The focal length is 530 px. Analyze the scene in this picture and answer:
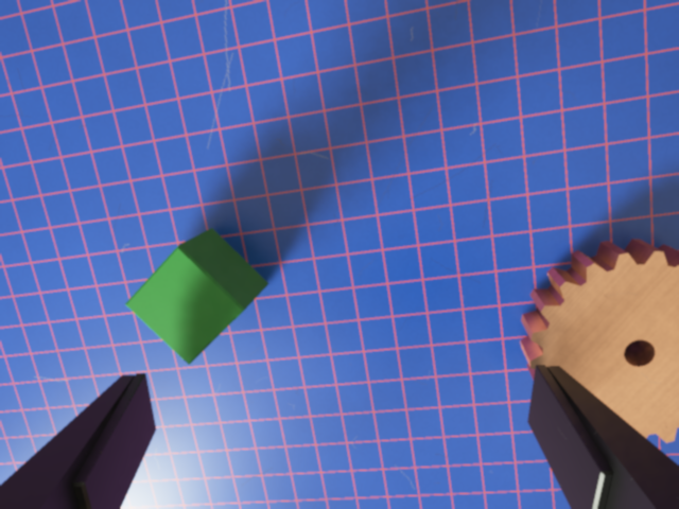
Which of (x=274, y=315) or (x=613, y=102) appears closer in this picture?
(x=613, y=102)

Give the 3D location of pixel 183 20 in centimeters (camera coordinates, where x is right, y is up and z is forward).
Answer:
(-4.1, 6.1, 13.8)

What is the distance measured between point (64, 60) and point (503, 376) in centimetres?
14.9

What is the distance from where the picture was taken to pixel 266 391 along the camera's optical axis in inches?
6.32

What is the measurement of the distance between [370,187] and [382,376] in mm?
55

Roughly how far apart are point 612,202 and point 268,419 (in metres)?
0.115

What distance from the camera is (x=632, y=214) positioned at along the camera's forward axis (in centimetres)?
13.3

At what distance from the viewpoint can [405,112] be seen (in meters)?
0.135

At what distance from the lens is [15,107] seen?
0.493 ft

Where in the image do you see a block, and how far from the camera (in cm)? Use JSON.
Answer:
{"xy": [196, 294], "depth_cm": 13.1}

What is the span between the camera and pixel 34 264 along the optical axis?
0.162m

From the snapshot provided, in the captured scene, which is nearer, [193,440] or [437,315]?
[437,315]

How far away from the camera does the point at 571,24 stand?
0.125 m

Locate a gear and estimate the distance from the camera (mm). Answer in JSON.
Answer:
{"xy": [607, 322], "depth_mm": 127}

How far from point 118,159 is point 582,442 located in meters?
0.135

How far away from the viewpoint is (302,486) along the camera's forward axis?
16.7 centimetres

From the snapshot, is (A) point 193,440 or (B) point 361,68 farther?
(A) point 193,440

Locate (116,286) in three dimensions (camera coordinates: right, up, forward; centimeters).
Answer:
(-6.7, -1.0, 15.9)

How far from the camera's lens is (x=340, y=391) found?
0.515 feet
